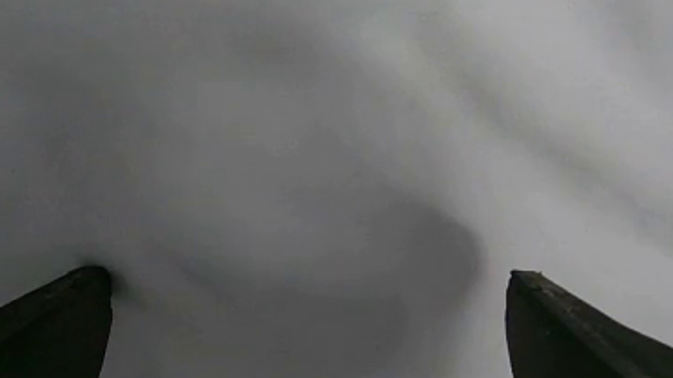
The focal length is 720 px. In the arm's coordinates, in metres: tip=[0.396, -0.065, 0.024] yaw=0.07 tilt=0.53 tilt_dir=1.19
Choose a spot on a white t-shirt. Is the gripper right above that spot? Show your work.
White t-shirt: pixel (316, 48)
Where the gripper would land: (293, 262)
Offset right in the picture: about 0.005 m
Offset up in the picture: about 0.048 m
Picture right, in the arm's axes = (cos(yaw), sin(yaw)) = (cos(0.07), sin(0.07)) = (0.998, 0.070)
Picture up, in the arm's axes = (-sin(yaw), cos(yaw)) = (-0.070, 0.998)
Move = offset right * picture right + offset up * picture up = 0.005 * (0.998, 0.070) + 0.048 * (-0.070, 0.998) = (0.002, 0.048) m
New position = tip + move = (0.396, -0.065) + (0.002, 0.048) = (0.398, -0.017) m
Distance to move = sqrt(0.002^2 + 0.048^2) = 0.048 m
Lined up (within 0.02 m)? 0.048 >= 0.02, so no
